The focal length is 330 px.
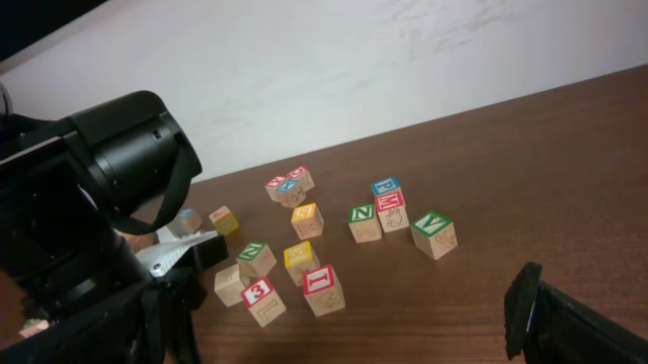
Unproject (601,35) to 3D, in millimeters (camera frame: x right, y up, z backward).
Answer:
(411, 213, -477)

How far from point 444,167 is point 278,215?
24.9 cm

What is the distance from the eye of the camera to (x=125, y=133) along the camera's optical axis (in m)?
0.20

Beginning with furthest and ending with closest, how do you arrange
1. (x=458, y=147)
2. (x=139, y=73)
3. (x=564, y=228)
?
(x=139, y=73) > (x=458, y=147) > (x=564, y=228)

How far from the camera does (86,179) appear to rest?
0.19 meters

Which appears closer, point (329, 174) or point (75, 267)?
point (75, 267)

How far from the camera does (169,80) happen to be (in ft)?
2.10

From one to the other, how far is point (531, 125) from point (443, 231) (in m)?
0.27

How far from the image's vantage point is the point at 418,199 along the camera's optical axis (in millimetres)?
408

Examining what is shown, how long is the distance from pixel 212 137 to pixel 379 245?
1.550 ft

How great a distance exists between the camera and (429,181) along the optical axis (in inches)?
16.98

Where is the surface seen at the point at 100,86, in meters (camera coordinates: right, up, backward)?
(-0.459, 0.197, -0.678)

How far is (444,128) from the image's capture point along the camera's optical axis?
1.782 feet

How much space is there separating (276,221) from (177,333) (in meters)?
0.24

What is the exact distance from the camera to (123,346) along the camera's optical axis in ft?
0.25

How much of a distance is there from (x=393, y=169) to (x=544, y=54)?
296 mm

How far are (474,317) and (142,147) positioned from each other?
0.27 metres

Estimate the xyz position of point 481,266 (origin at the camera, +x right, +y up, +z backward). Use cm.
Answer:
(14.3, -7.6, -29.2)

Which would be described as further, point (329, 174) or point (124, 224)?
point (329, 174)

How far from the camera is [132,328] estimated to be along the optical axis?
0.08 metres

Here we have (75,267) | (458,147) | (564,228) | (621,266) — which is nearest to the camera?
(75,267)

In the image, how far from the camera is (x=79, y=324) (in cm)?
6.4

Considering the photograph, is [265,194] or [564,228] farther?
[265,194]
